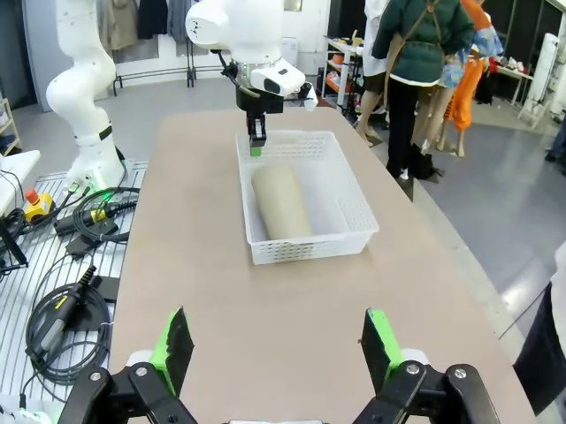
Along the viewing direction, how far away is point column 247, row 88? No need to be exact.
approximately 51cm
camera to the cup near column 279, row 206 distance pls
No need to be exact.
approximately 51cm
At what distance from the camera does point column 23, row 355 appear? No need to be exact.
approximately 48cm
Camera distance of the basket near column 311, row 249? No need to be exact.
approximately 51cm
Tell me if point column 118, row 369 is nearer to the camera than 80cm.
yes
